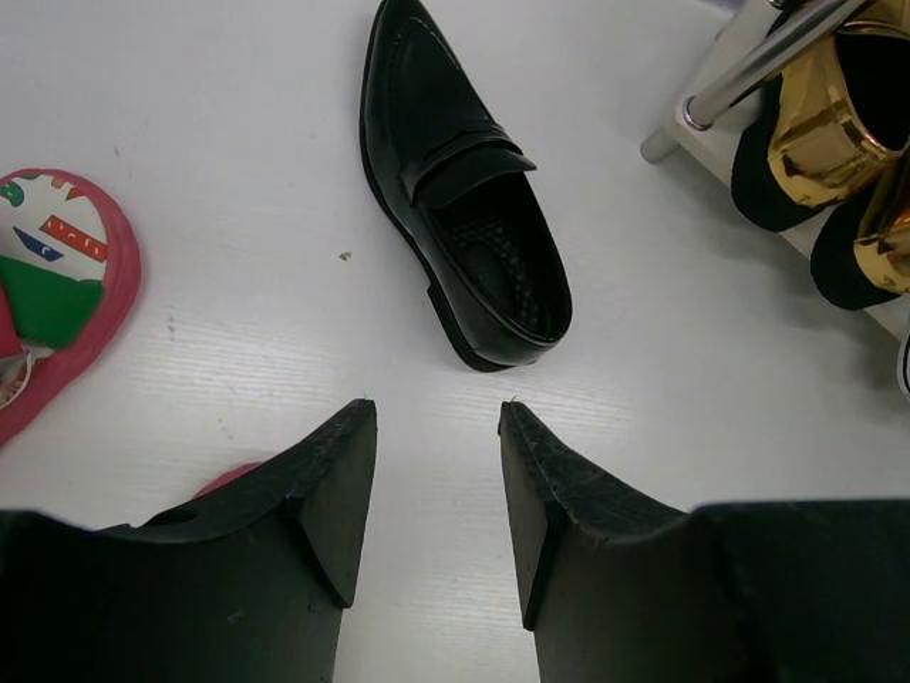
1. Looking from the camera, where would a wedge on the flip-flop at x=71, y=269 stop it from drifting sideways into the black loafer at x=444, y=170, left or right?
Right.
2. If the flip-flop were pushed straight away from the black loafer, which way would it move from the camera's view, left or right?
Left.
